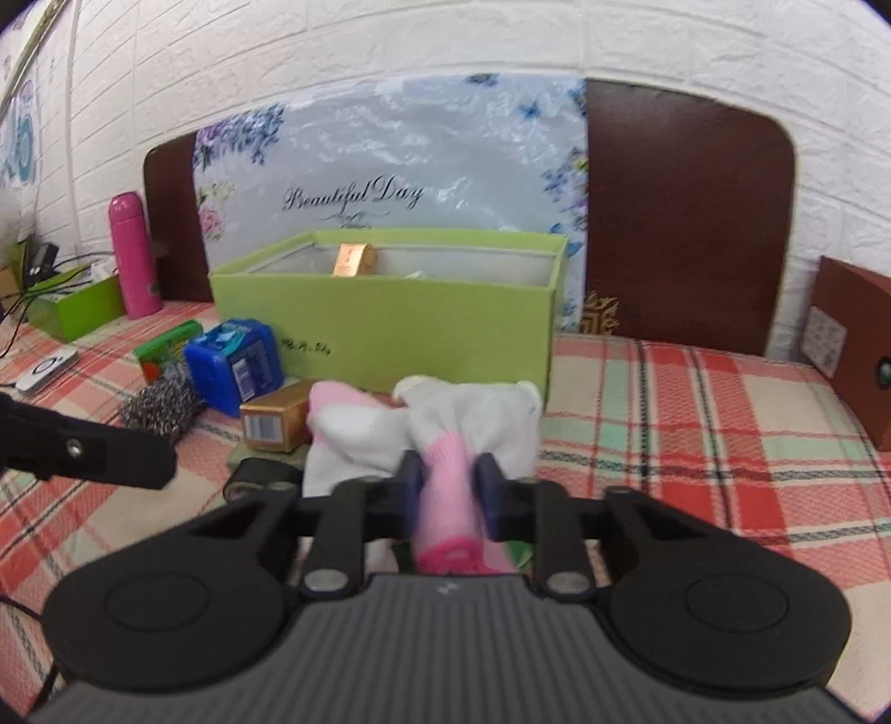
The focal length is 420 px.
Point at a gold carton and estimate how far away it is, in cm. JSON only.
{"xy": [357, 260], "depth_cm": 39.0}
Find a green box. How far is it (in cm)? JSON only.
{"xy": [369, 333], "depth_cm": 27.4}
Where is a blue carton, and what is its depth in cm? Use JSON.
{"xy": [233, 363], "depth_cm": 26.2}
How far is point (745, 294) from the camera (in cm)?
31.7
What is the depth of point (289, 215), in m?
0.43
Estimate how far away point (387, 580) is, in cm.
5.8
